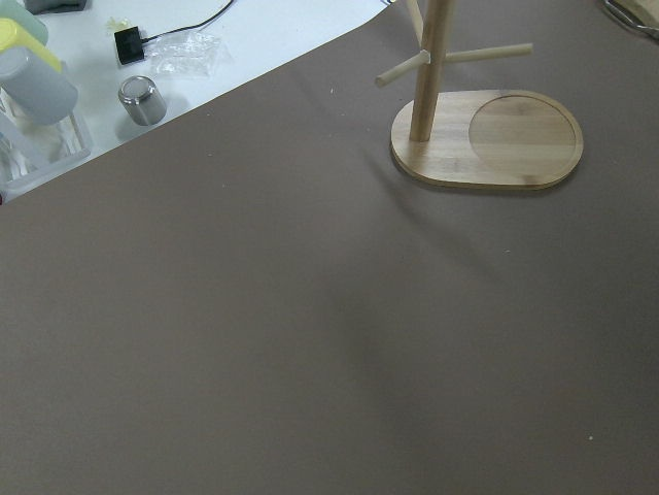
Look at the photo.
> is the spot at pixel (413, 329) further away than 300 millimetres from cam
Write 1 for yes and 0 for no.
1
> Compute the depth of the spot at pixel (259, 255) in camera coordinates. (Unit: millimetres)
The distance between the lens and the spot at pixel (259, 255) is 527 millimetres.
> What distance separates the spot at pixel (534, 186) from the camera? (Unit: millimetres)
From the lens, the spot at pixel (534, 186) is about 532 millimetres away.
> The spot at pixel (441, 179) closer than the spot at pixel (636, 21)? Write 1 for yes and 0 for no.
1
